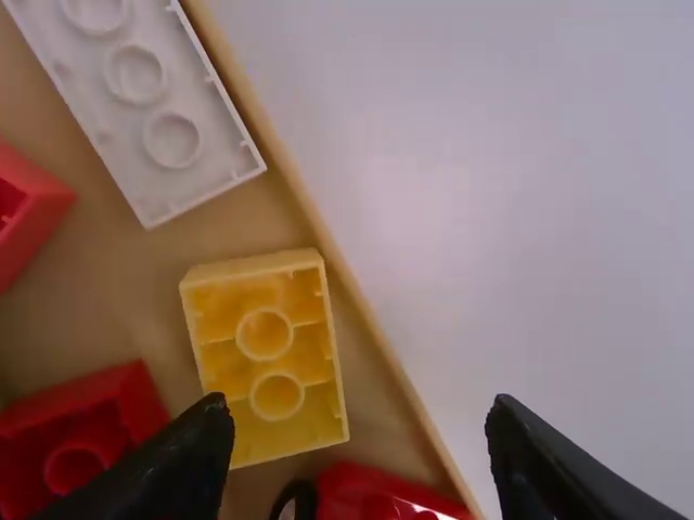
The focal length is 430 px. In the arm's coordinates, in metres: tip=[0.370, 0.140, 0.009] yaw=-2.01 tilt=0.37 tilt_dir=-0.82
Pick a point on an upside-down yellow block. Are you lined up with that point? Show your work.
Upside-down yellow block: at (268, 352)
Going straight down, the gripper lands at: (349, 389)
Error right in the image ~ -0.020 m
Error up in the image ~ 0.013 m
Image right, in the arm's axes = (cos(yaw), sin(yaw)) = (cos(-2.01), sin(-2.01)) = (-0.425, -0.905)
Image up, in the arm's axes = (-sin(yaw), cos(yaw)) = (0.905, -0.425)
Move = error right * image right + error up * image up = -0.020 * (-0.425, -0.905) + 0.013 * (0.905, -0.425) = (0.020, 0.013) m
New position = tip + move = (0.370, 0.140) + (0.020, 0.013) = (0.390, 0.153) m
Length of the move = sqrt(0.020**2 + 0.013**2) = 0.024 m
Lined up (within 0.02 m)? 0.024 >= 0.02, so no
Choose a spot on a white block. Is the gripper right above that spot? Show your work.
White block: at (140, 109)
Going straight down, the gripper lands at: (349, 389)
Error right in the image ~ -0.048 m
Error up in the image ~ 0.070 m
Image right, in the arm's axes = (cos(yaw), sin(yaw)) = (cos(-2.01), sin(-2.01)) = (-0.425, -0.905)
Image up, in the arm's axes = (-sin(yaw), cos(yaw)) = (0.905, -0.425)
Move = error right * image right + error up * image up = -0.048 * (-0.425, -0.905) + 0.070 * (0.905, -0.425) = (0.084, 0.014) m
New position = tip + move = (0.370, 0.140) + (0.084, 0.014) = (0.454, 0.154) m
Length of the move = sqrt(0.084**2 + 0.014**2) = 0.085 m
Lined up (within 0.02 m)? 0.085 >= 0.02, so no
